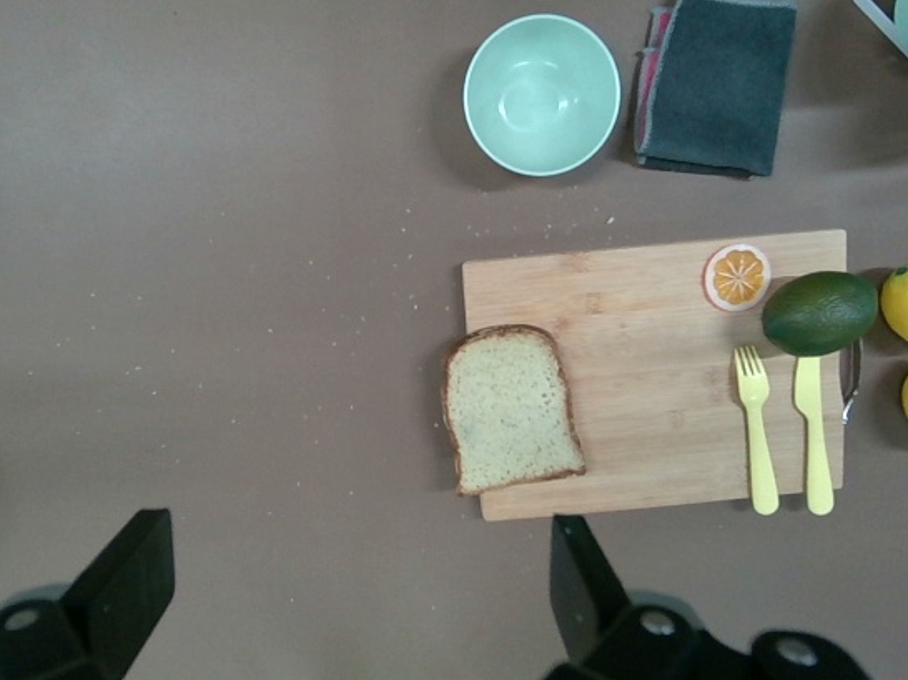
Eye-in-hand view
Input: Give me the range from the camera to the blue bowl at (541, 80).
[A] 114.2 cm
[B] 52.5 cm
Output: B
Input: Estimate the blue bowl at (541, 80)'s real width, not how big it looks in the image.
[A] 22.1 cm
[B] 11.8 cm
Output: B
Input: What depth would a depth sensor at the camera report for the wooden cutting board?
[A] 56.1 cm
[B] 35.3 cm
[C] 22.2 cm
[D] 89.4 cm
Output: A
